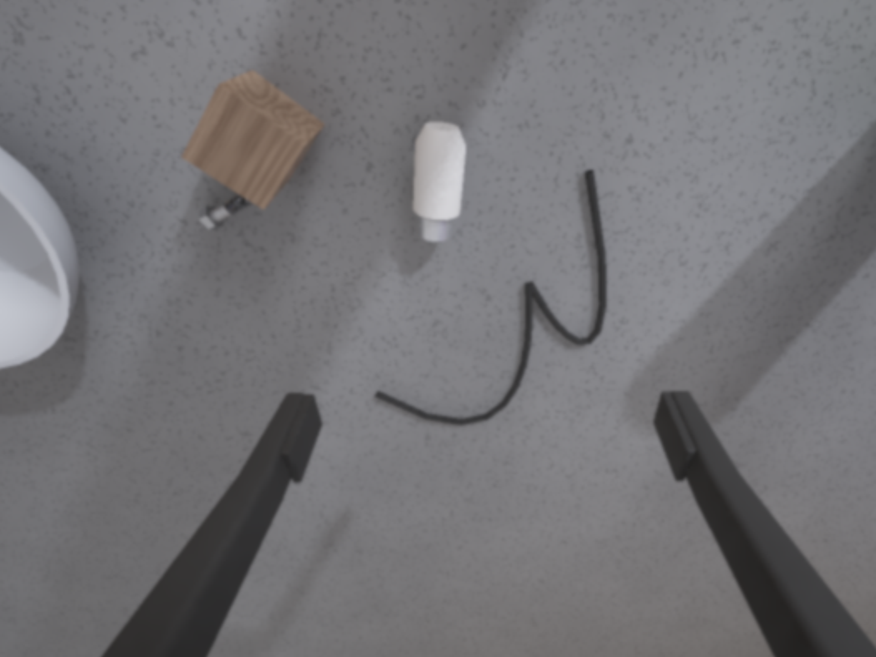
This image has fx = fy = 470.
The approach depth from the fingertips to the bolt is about 4.5 inches.
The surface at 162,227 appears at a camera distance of 8.6 inches.
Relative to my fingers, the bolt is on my left.
